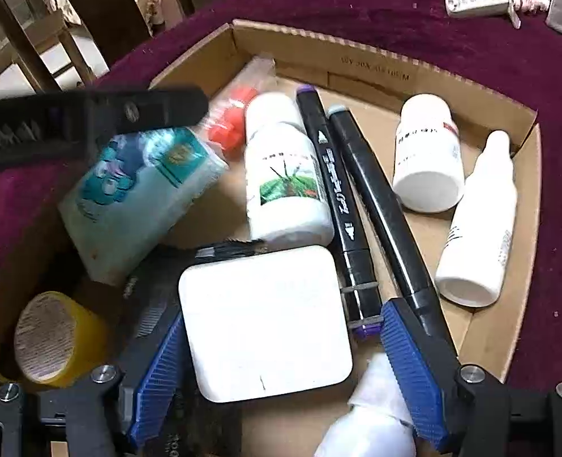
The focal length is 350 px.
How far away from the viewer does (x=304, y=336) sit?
0.101 meters

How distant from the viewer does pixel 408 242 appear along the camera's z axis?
0.137 meters

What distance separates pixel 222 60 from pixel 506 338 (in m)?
0.210

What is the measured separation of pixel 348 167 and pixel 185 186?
2.94 inches

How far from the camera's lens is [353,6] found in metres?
0.255

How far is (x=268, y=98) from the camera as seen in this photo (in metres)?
0.155

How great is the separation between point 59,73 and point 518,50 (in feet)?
5.352

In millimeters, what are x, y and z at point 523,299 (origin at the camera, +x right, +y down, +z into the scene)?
(86, 26, 100)

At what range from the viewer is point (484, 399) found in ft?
0.206

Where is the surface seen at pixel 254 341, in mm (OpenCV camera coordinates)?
(-8, 34, 101)

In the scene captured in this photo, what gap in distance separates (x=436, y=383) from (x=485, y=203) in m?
0.090

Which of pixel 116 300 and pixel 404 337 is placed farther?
pixel 116 300

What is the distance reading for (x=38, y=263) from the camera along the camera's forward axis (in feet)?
0.536

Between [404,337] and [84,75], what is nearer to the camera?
[404,337]

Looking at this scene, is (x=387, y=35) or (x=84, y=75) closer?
(x=387, y=35)

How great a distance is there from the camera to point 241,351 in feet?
0.328

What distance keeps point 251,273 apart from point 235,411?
6.3cm

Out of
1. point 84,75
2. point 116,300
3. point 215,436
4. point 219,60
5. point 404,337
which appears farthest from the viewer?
point 84,75

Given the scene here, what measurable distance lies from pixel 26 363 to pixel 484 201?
0.687 feet

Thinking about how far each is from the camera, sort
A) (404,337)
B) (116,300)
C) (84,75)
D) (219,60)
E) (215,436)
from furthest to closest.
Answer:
(84,75)
(219,60)
(116,300)
(215,436)
(404,337)

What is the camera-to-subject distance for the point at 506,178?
5.38 inches

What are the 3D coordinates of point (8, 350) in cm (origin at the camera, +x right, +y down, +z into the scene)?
(-16.0, 7.3, 14.8)

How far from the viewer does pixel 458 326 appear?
0.131m
